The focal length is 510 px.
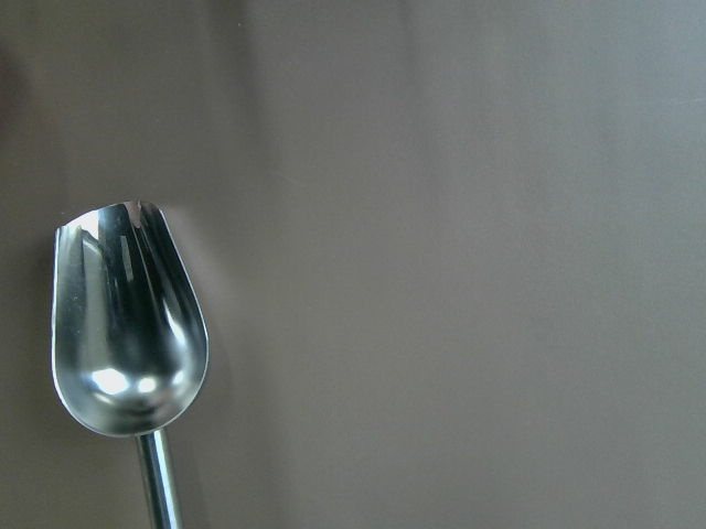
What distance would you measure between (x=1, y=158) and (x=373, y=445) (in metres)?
0.320

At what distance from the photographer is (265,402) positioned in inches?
13.99

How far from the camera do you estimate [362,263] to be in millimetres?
350

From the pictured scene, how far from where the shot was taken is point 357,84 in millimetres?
341

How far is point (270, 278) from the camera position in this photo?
34.9cm

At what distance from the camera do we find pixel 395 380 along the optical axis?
0.356 m

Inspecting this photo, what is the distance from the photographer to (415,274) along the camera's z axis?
35.1 cm

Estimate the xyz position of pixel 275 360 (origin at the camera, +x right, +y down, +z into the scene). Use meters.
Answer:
(-0.055, 0.068, 0.353)

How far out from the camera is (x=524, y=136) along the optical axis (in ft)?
1.132

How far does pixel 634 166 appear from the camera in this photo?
13.69 inches

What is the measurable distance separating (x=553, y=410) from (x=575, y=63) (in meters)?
0.239

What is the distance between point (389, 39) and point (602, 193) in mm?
178

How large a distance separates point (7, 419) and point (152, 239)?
16.9 centimetres

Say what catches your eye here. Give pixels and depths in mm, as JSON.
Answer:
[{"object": "metal scoop", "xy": [127, 331], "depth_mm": 324}]

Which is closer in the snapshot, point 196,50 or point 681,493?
point 196,50

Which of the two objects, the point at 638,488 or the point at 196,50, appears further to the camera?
the point at 638,488

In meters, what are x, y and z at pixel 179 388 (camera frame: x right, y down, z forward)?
(-0.110, 0.079, 0.321)
